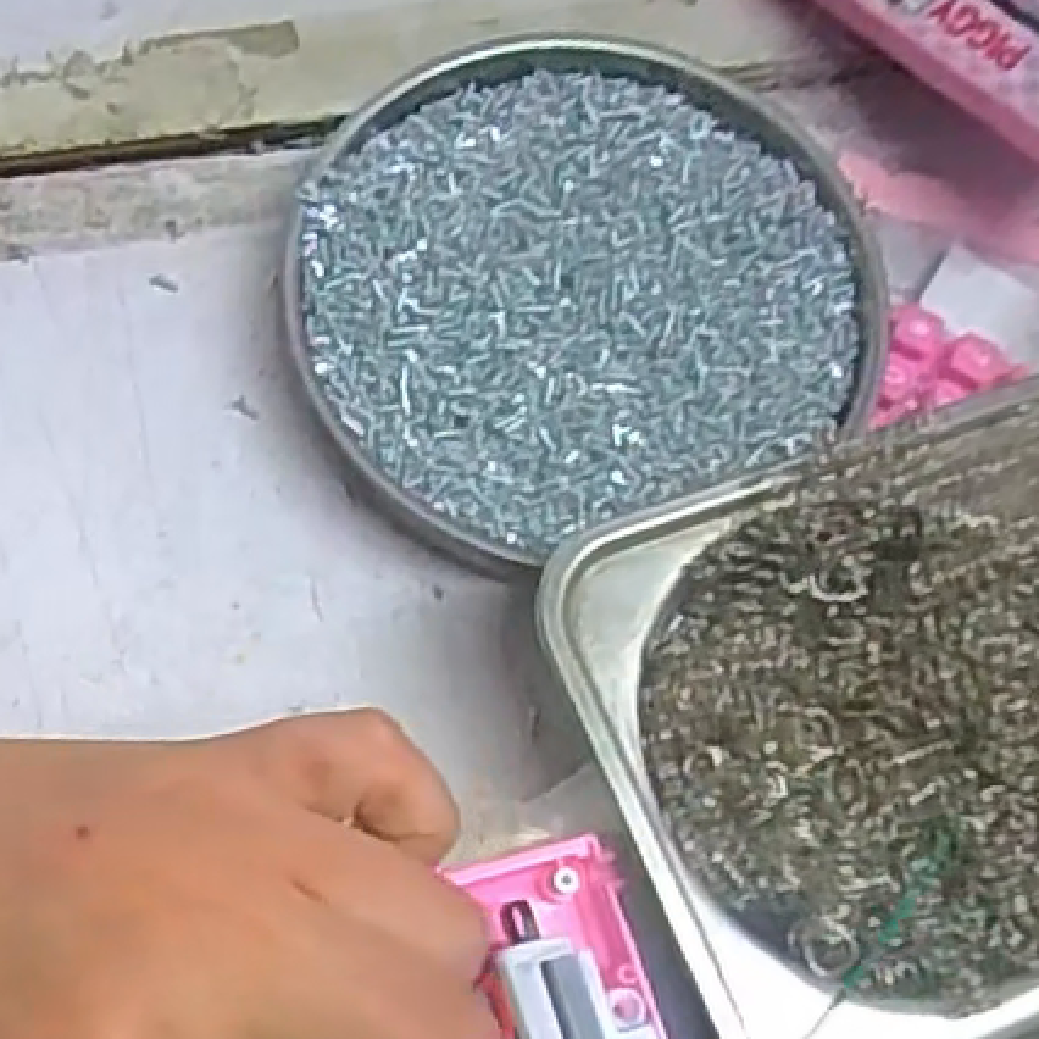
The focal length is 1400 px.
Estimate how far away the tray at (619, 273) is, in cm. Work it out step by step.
Edges: (279, 299), (889, 299)
True size ≈ 14.5 cm
Size in pixels = 889 - 279 = 610 px
Depth = focal length * true size / size in pixels = 1400 * 14.5 / 610 = 33.3 cm
